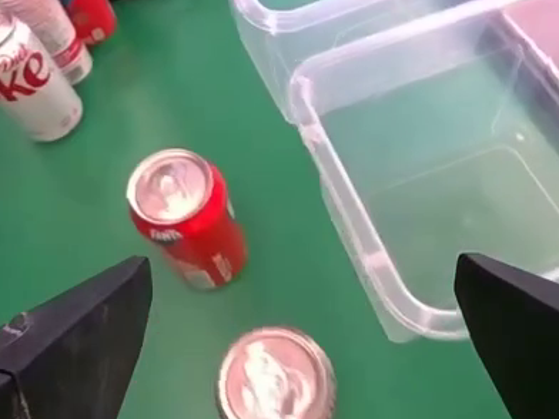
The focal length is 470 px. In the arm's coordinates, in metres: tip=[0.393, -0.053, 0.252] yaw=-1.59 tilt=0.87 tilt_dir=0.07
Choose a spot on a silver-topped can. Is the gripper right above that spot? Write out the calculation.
Silver-topped can: pixel (275, 382)
Spot straight below the gripper: (326, 379)
Offset right in the image ≈ -0.025 m
Offset up in the image ≈ -0.001 m
Image right, in the arm's axes = (cos(yaw), sin(yaw)) = (cos(-1.59), sin(-1.59)) = (-0.019, -1.000)
Image up, in the arm's axes = (-sin(yaw), cos(yaw)) = (1.000, -0.019)
Move = offset right × image right + offset up × image up = -0.025 × (-0.019, -1.000) + (-0.001) × (1.000, -0.019) = (-0.001, 0.025) m
Target = tip + move = (0.393, -0.053) + (-0.001, 0.025) = (0.392, -0.028) m
Length of the move = √((-0.001)² + 0.025²) = 0.025 m
Lined up (within 0.02 m)? 0.025 ≥ 0.02, so no
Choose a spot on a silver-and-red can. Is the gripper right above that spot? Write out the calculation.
Silver-and-red can: pixel (180, 204)
Spot straight below the gripper: (326, 379)
Offset right in the image ≈ -0.084 m
Offset up in the image ≈ 0.103 m
Image right, in the arm's axes = (cos(yaw), sin(yaw)) = (cos(-1.59), sin(-1.59)) = (-0.019, -1.000)
Image up, in the arm's axes = (-sin(yaw), cos(yaw)) = (1.000, -0.019)
Move = offset right × image right + offset up × image up = -0.084 × (-0.019, -1.000) + 0.103 × (1.000, -0.019) = (0.105, 0.082) m
Target = tip + move = (0.393, -0.053) + (0.105, 0.082) = (0.498, 0.029) m
Length of the move = √(0.105² + 0.082²) = 0.133 m
Lined up (within 0.02 m)? 0.133 ≥ 0.02, so no
